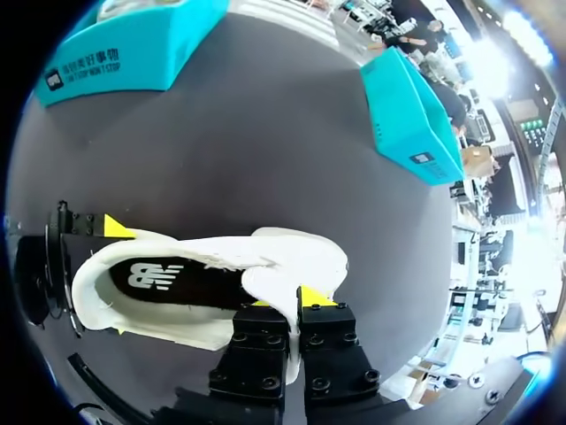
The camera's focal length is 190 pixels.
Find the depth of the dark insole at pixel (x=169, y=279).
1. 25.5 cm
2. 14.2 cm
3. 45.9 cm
2
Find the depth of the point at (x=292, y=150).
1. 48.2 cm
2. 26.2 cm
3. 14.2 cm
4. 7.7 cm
2
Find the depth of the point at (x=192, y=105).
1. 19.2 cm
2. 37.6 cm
1
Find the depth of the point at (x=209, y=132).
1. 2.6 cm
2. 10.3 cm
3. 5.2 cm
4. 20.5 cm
4
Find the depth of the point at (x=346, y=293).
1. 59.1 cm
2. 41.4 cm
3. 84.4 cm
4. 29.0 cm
4
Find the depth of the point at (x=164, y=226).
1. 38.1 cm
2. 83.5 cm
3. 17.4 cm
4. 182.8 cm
3
